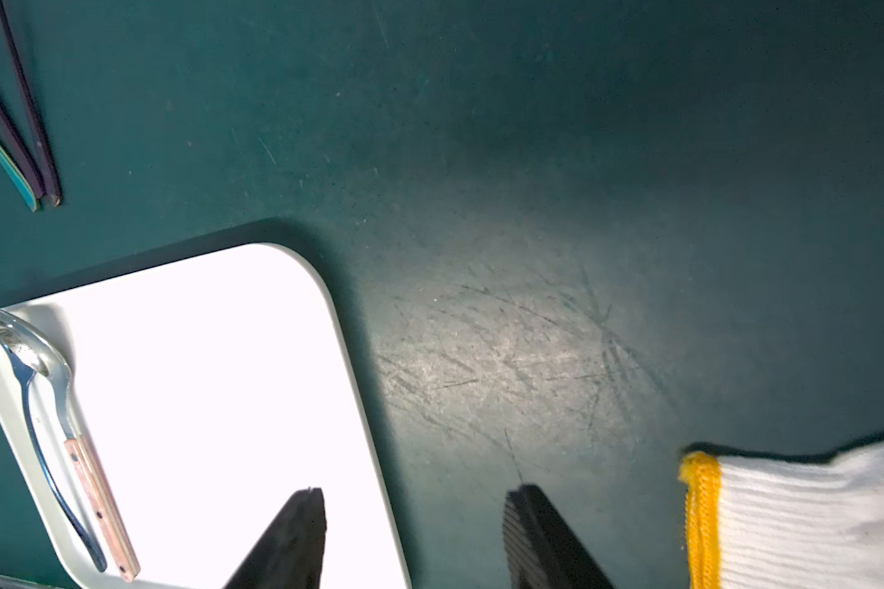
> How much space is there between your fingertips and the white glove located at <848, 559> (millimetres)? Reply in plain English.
About 180 mm from the white glove located at <848, 559>.
